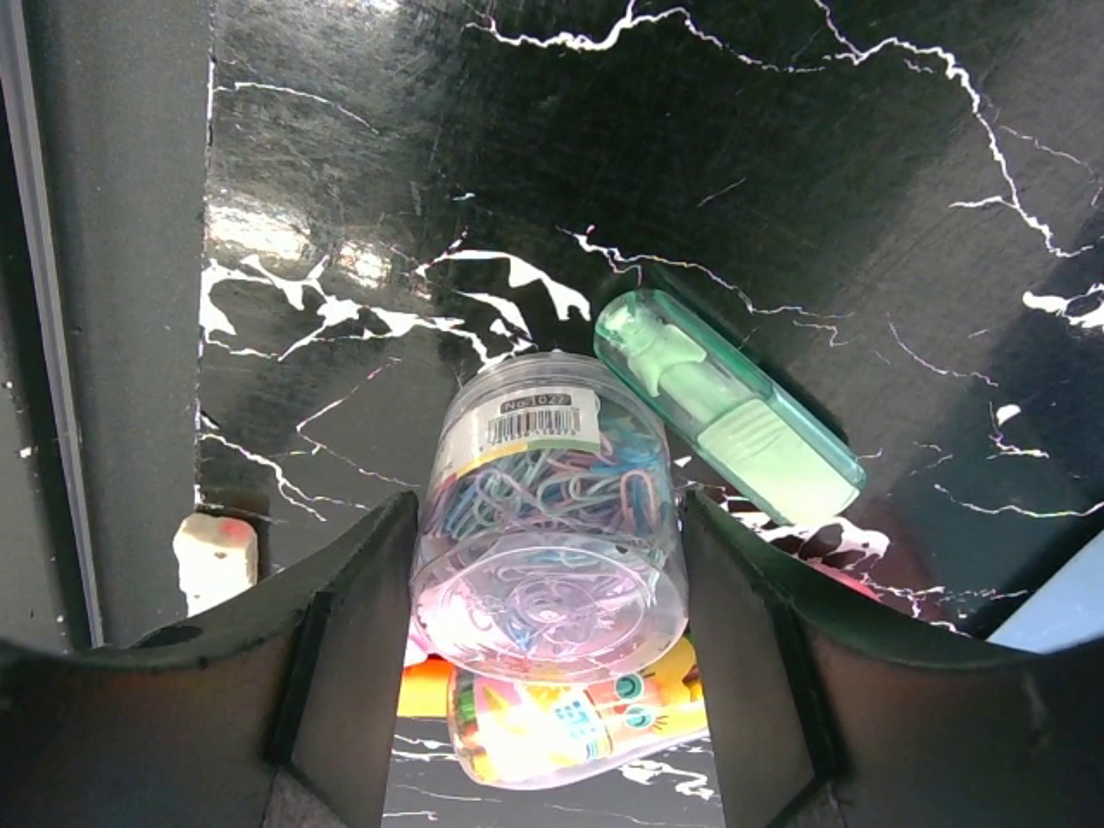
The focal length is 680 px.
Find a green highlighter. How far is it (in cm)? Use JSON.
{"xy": [749, 430], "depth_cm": 16.0}
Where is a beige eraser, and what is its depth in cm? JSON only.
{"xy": [216, 547], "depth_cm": 19.4}
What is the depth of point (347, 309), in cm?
15.5
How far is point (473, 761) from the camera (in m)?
0.207
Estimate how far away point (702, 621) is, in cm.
12.4
